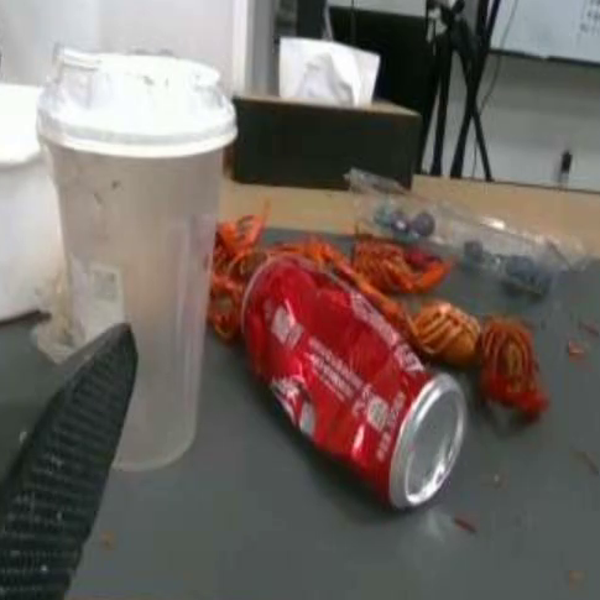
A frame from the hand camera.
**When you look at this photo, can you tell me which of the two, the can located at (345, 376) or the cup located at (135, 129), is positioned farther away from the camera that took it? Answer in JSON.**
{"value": "can"}

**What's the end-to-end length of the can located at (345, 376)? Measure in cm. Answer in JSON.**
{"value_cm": 14.5}

